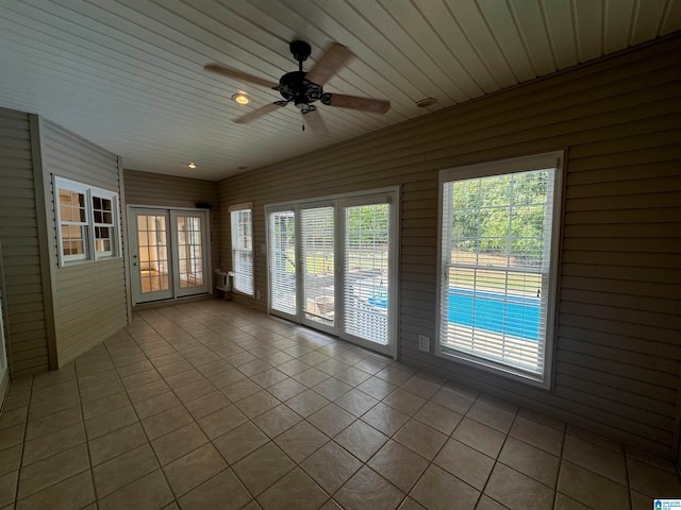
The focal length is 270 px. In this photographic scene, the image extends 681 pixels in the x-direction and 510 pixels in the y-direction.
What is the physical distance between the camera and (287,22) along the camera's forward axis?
5.22 feet

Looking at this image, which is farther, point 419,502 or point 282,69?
point 282,69

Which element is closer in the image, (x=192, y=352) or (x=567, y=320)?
(x=567, y=320)

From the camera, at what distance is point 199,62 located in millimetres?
1981

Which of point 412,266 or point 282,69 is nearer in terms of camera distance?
point 282,69

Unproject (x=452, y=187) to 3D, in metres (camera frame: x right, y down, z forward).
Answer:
(1.12, -0.68, 2.73)

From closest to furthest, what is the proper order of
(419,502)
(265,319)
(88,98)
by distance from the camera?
(419,502), (88,98), (265,319)

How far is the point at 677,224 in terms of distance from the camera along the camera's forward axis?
5.79 feet

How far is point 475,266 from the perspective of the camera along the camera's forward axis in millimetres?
2598

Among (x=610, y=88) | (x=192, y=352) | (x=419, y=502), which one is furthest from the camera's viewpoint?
(x=192, y=352)

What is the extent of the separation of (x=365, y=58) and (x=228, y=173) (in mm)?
4537

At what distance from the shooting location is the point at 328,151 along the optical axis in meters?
3.93

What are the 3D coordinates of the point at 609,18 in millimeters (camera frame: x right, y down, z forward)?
(1567, -1381, 1591)

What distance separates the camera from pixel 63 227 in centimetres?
330

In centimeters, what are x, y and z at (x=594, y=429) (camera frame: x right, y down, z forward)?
(195, 134, 209)

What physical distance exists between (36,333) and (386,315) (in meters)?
3.91

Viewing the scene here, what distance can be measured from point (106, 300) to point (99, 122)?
249cm

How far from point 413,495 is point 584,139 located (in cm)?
271

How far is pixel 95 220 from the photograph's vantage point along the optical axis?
388cm

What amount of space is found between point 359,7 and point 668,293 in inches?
104

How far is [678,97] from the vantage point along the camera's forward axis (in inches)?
68.3

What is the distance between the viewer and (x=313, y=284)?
430 centimetres

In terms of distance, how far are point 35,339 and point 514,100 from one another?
535cm
